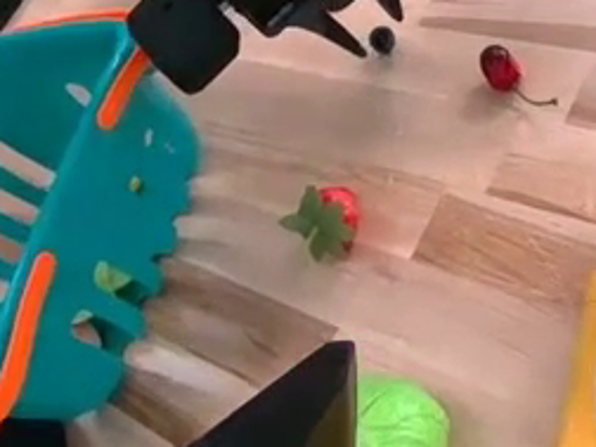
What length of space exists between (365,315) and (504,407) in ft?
0.28

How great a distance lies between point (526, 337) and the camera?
0.33m

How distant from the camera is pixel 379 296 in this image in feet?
1.23

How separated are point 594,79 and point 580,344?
0.14 meters

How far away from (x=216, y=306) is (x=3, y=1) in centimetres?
42.0

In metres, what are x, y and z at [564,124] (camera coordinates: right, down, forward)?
(0.132, -0.049, 0.364)

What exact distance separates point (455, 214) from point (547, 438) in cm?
12.1

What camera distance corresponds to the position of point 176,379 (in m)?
0.42

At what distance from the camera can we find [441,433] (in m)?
0.30

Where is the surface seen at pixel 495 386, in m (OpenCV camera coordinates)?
(0.086, 0.071, 0.322)

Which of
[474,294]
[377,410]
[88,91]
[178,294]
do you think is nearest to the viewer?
[377,410]

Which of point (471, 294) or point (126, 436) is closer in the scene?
point (471, 294)

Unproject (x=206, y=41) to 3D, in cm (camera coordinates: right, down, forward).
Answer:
(-4.3, -9.0, 39.2)

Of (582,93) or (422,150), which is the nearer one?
(582,93)

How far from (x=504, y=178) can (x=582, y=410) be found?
128mm

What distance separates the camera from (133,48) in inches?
16.01

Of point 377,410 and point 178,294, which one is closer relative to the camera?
point 377,410

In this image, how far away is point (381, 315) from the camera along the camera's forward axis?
1.213 ft

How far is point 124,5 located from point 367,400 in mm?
426

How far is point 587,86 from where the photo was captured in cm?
36.8

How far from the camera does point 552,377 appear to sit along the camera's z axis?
31.1 cm

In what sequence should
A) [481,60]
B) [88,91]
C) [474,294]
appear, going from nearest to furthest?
[474,294]
[481,60]
[88,91]

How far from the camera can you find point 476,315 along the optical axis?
34.2cm
